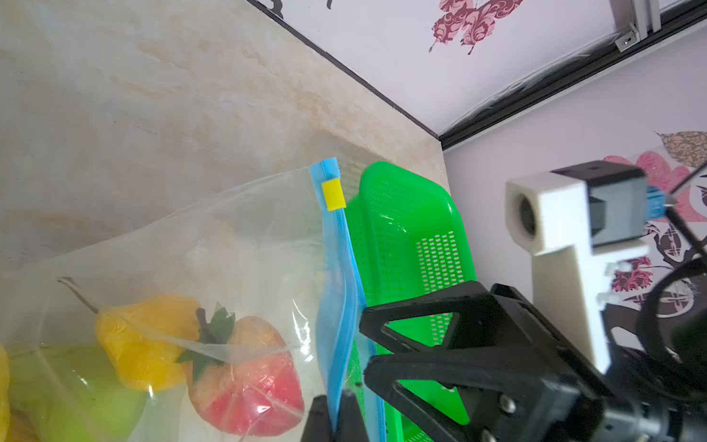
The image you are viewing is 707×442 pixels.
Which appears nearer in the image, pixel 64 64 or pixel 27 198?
pixel 27 198

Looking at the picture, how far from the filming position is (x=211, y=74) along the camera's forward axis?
38.7 cm

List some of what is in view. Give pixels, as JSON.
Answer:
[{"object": "zipper", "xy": [338, 306]}, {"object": "zip-top bag", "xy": [214, 237]}]

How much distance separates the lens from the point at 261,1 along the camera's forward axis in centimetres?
51.9

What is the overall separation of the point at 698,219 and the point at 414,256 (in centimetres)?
47.4

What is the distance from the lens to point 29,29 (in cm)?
25.8

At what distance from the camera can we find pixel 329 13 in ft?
1.85

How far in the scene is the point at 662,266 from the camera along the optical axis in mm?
599

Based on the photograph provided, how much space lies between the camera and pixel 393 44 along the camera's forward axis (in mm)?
644

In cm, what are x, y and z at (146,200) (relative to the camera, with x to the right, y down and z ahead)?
(-19.8, -1.8, 29.0)

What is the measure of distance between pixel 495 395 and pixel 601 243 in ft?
0.26

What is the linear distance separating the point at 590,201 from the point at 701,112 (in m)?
0.71

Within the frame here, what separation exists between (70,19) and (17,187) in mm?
164

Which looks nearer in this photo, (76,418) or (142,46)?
(76,418)

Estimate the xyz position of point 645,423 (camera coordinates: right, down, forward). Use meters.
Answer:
(0.139, 0.091, 0.160)

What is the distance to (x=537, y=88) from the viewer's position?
782mm

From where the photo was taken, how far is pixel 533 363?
0.14 metres

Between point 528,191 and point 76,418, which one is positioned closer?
point 528,191
